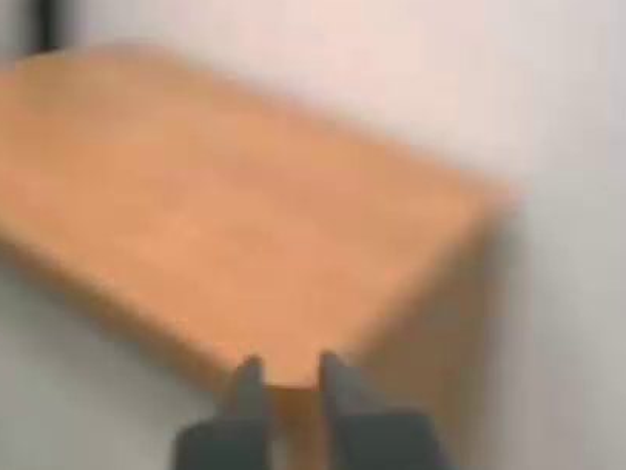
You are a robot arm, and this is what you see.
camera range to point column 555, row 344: 25 in
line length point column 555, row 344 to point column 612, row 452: 3 in
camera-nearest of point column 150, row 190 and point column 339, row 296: point column 339, row 296
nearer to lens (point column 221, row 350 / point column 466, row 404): point column 221, row 350
